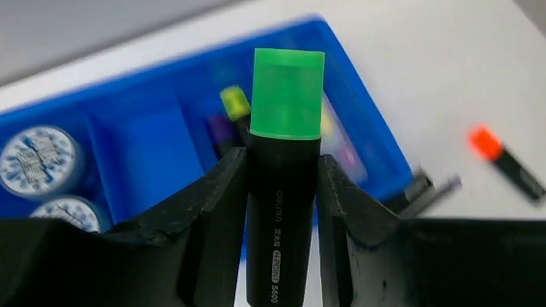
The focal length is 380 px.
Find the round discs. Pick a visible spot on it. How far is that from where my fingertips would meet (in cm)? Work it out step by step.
Where the fingertips would meet: at (281, 159), depth: about 14.9 cm
Round discs: at (32, 157), depth: about 32.1 cm
Ahead = object depth - fingertip depth = 32.1 - 14.9 = 17.2 cm
Right of the fingertips: about -22.0 cm
Down from the fingertips: about 1.8 cm
Total distance = sqrt(ahead^2 + right^2 + down^2) = sqrt(17.2^2 + (-22.0)^2 + 1.8^2) = 28.0 cm
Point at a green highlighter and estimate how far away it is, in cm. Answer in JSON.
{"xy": [288, 90], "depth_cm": 13.3}
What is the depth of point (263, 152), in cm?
13.5
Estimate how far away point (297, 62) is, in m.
0.133
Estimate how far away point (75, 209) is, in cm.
30.8
